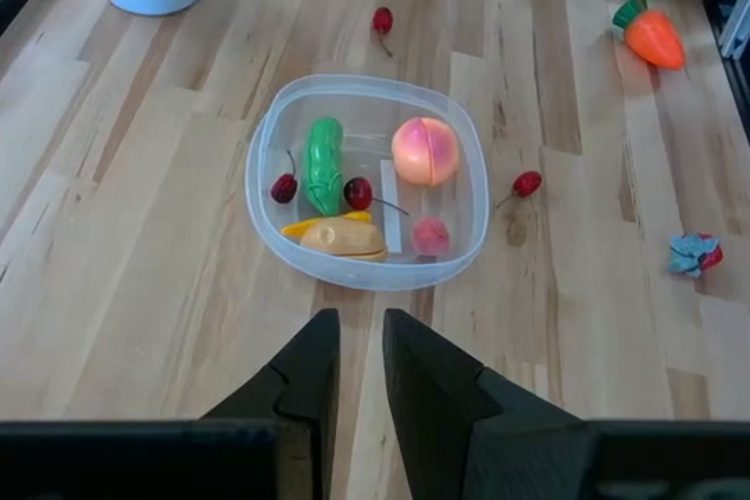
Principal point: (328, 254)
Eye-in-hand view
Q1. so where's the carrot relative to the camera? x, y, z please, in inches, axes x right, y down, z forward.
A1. [13.6, -9.4, 18.8]

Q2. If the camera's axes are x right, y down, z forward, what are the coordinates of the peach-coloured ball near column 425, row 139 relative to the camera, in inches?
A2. [2.9, -3.4, 13.3]

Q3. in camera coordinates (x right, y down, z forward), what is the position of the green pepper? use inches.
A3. [-0.2, -2.1, 12.9]

